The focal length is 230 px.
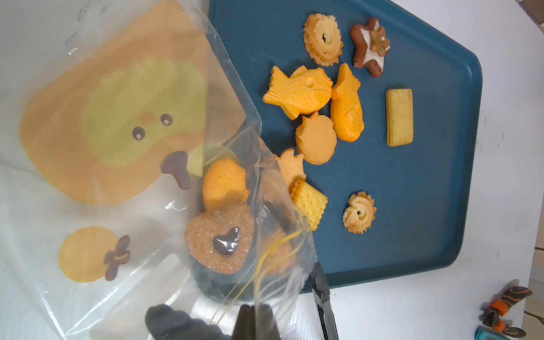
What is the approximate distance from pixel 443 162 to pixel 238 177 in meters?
0.291

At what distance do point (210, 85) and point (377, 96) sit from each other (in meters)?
0.176

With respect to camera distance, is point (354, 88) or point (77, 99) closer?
point (77, 99)

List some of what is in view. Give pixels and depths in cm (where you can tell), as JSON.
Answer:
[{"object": "brown heart cookie", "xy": [219, 241]}, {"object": "dark blue tray", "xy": [430, 193], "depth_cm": 31.4}, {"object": "small orange-yellow cookies", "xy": [299, 91], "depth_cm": 19.1}]

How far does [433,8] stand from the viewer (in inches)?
11.97

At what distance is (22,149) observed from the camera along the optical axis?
12.3cm

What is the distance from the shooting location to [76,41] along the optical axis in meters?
0.135

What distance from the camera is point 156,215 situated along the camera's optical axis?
6.20 inches

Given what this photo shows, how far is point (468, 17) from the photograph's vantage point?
0.345 metres

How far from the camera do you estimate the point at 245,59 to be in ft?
0.604

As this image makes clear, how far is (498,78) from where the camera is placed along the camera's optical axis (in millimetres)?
397

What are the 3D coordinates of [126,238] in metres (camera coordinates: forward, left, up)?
(0.149, 0.099, -0.043)

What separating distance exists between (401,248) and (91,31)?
35.0 centimetres

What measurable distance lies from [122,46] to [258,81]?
3.72 inches

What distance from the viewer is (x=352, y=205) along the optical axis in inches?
9.48

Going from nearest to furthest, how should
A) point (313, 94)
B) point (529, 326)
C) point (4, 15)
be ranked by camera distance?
1. point (4, 15)
2. point (313, 94)
3. point (529, 326)

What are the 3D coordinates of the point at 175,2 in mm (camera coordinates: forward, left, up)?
(158, 65, 104)

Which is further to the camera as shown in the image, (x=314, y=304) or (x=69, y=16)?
(x=314, y=304)
